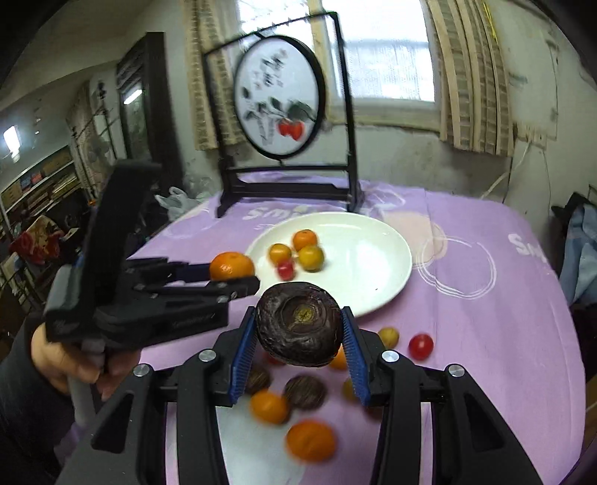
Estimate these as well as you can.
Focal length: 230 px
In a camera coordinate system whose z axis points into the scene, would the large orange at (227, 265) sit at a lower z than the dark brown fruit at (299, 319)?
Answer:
No
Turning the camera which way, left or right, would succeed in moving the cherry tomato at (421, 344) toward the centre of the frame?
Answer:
Right
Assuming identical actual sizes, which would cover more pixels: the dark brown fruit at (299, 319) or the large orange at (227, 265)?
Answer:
The dark brown fruit
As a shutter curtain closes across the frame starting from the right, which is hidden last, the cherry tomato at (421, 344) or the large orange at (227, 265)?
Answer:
The large orange
